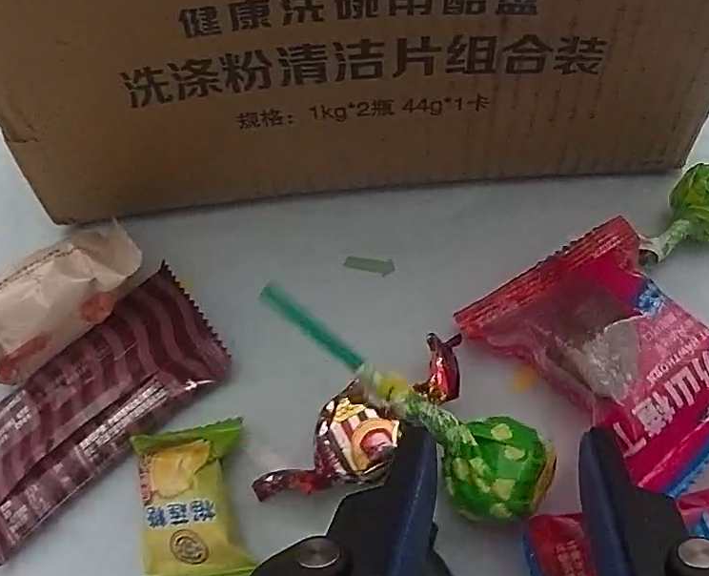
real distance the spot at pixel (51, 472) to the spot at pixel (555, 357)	5 in
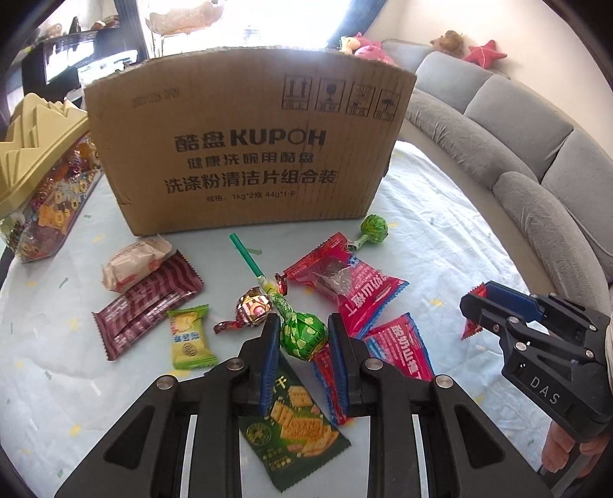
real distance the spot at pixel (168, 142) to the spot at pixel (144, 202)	2 in
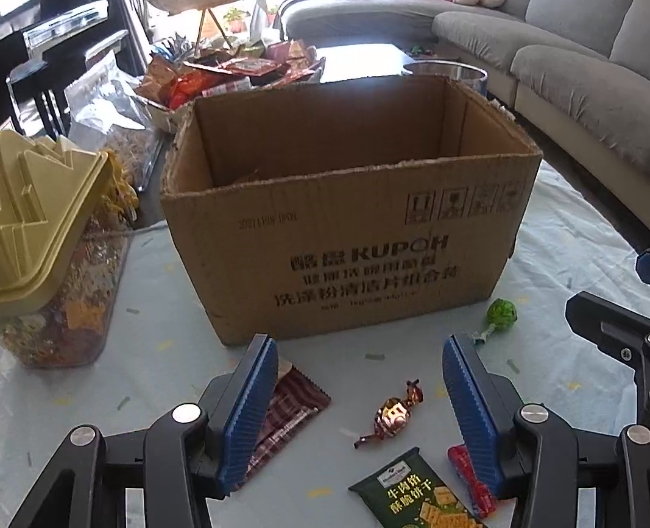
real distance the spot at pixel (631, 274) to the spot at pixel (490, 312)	8 in
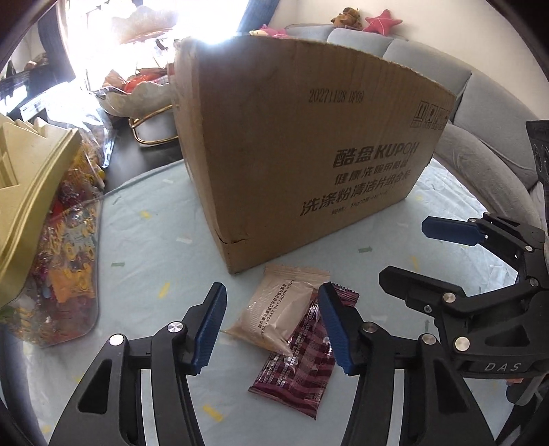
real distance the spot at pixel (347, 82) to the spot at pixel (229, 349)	6 in
